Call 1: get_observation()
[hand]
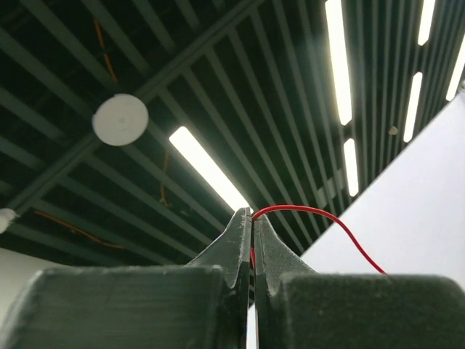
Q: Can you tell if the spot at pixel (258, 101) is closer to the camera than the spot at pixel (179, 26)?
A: Nope.
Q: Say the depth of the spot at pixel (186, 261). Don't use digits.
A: Two hundred forty-six centimetres.
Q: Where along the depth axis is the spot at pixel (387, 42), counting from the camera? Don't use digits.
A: Two hundred thirty-six centimetres.
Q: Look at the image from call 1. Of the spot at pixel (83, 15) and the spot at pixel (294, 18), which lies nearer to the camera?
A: The spot at pixel (83, 15).
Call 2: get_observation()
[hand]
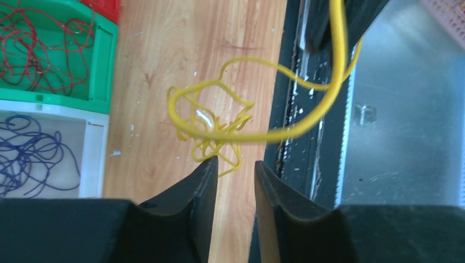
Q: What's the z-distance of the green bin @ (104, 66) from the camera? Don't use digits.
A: Thirty centimetres.
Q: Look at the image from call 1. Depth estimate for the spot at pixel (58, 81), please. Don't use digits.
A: One hundred twenty-one centimetres.
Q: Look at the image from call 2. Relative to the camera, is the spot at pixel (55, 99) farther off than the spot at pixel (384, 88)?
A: Nope.
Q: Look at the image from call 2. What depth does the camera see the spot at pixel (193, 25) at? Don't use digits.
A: Thirty-eight centimetres.
